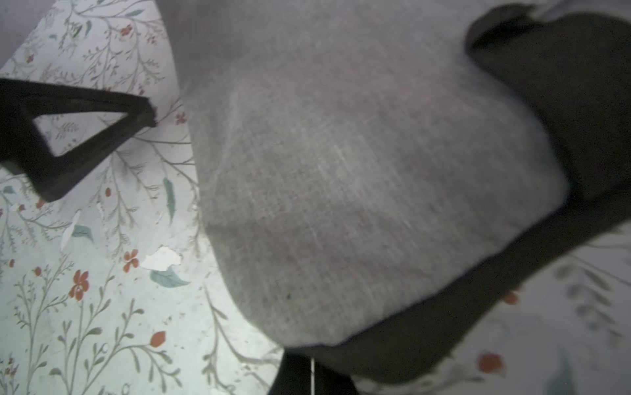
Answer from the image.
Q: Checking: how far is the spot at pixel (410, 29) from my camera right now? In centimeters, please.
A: 9.0
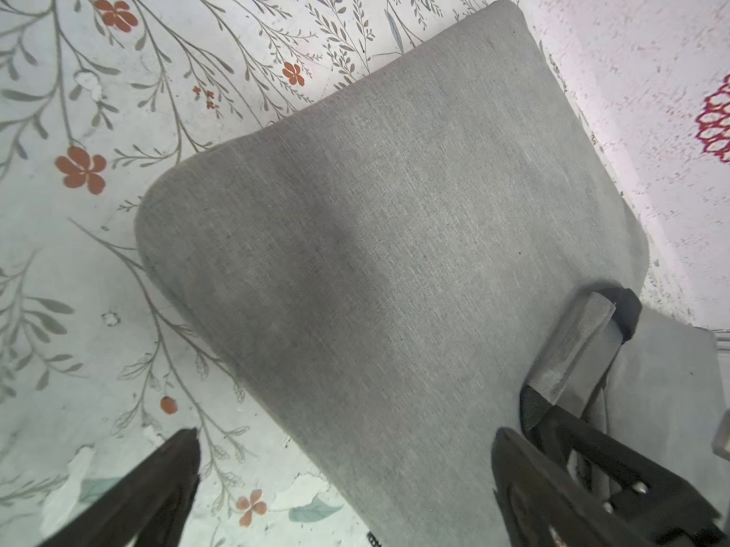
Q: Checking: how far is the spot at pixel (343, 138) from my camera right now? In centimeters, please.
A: 17.7
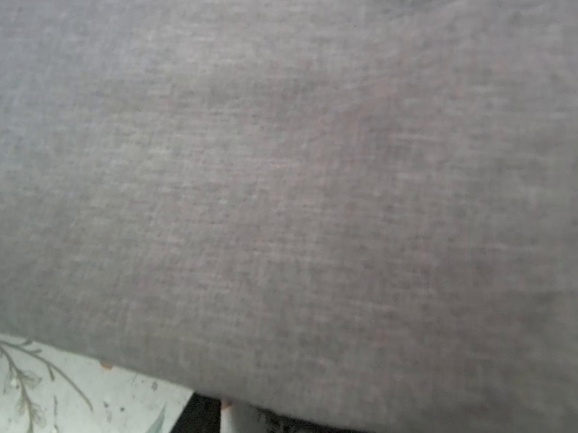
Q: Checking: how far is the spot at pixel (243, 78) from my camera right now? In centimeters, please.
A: 9.1
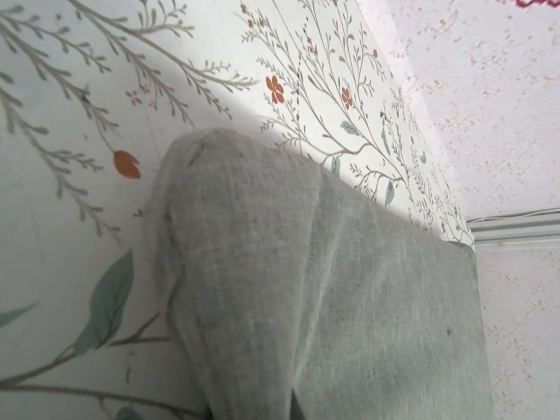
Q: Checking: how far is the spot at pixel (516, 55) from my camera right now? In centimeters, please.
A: 35.2
